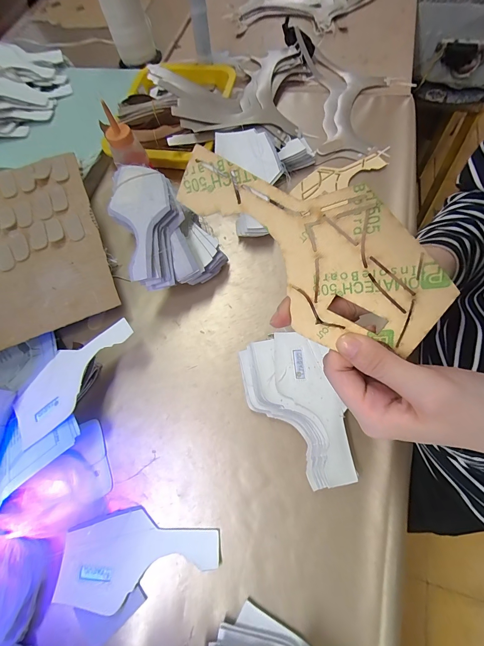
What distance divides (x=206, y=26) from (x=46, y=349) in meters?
0.65

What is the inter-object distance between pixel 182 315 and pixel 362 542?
0.33 meters

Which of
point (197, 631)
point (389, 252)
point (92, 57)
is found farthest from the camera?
point (92, 57)

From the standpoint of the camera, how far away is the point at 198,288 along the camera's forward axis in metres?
0.41

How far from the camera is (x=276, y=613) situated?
10.83 inches

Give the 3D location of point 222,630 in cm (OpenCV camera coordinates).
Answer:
(-1.8, 28.7, 26.8)

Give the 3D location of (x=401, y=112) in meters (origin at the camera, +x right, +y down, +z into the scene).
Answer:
(0.282, -0.372, 0.508)

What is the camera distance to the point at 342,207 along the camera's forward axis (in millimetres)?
154

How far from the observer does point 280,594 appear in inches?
11.05

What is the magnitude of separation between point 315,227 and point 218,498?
0.975ft

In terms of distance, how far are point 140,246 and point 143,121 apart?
276mm

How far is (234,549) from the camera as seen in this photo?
11.70 inches

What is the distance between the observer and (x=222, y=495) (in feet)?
1.04

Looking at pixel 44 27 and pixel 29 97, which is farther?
pixel 44 27

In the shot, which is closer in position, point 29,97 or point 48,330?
point 48,330

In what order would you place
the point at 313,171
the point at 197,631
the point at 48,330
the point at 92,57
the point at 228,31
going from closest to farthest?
the point at 197,631 < the point at 48,330 < the point at 313,171 < the point at 228,31 < the point at 92,57

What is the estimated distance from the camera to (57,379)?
1.121 feet

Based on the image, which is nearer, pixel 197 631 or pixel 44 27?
pixel 197 631

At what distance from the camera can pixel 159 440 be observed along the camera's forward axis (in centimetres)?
34.3

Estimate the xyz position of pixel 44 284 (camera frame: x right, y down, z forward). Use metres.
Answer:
(-0.270, -0.052, 0.393)

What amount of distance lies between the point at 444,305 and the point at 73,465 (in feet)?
1.28

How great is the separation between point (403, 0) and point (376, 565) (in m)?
1.04

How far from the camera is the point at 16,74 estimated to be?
57.9 cm
